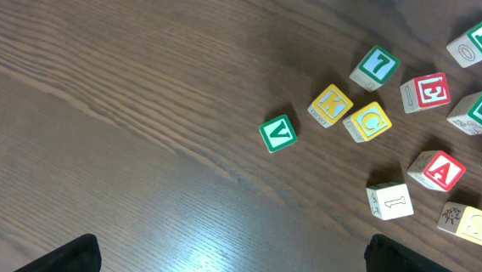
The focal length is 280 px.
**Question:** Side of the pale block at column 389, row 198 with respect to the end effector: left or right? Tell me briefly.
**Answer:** Going by the photo, right.

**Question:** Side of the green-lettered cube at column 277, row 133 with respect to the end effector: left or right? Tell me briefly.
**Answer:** Going by the photo, right.

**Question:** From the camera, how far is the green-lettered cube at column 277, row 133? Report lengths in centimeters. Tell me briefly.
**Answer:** Close to 28.0 centimetres.

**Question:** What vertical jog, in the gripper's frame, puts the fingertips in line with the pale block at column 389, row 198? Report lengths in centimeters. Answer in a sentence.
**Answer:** It's 8.3 centimetres down in the gripper's frame.

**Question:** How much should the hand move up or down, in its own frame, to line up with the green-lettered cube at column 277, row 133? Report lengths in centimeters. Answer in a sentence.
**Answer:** It's 3.2 centimetres down in the gripper's frame.

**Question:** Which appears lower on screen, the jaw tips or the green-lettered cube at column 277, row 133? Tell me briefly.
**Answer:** The jaw tips are lower in the image.

